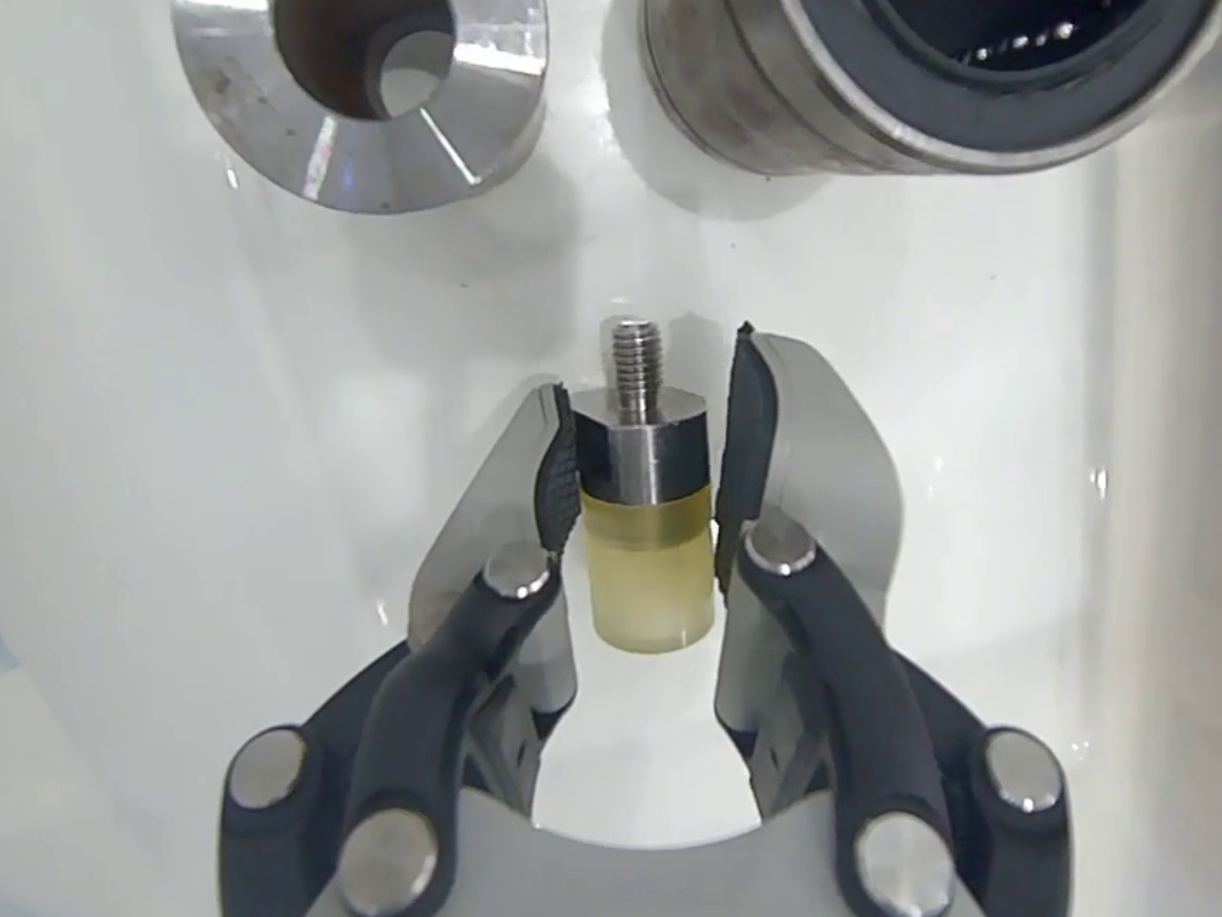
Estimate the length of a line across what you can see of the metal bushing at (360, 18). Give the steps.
Actual size ≈ 3.7 cm
Edges: (172, 18), (547, 18)
Size in the image = 547 - 172 = 375 px
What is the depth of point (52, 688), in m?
0.14
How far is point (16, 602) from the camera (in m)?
0.13
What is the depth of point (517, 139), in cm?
7.5
